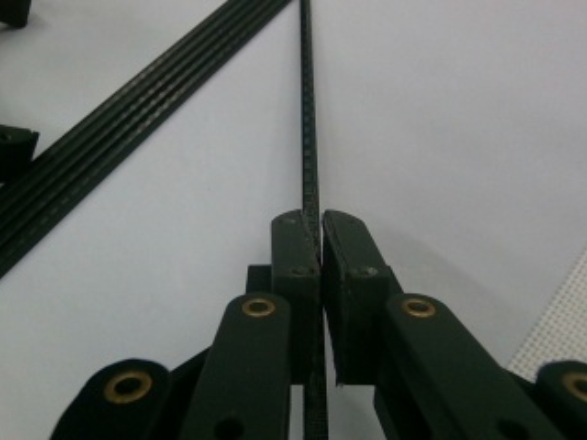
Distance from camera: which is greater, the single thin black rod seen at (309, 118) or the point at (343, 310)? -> The single thin black rod seen at (309, 118).
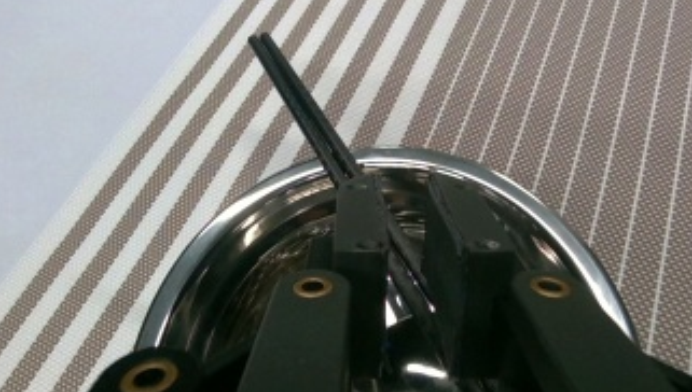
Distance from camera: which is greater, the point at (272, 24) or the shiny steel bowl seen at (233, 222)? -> The point at (272, 24).
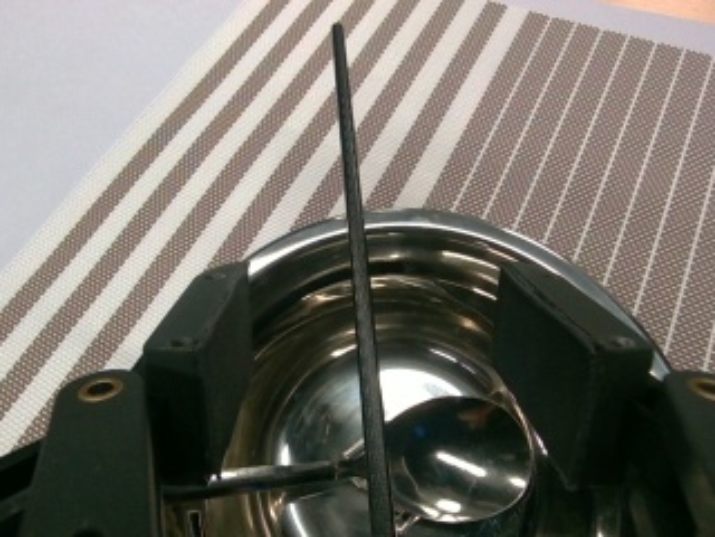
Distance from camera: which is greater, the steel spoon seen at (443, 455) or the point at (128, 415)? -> The steel spoon seen at (443, 455).
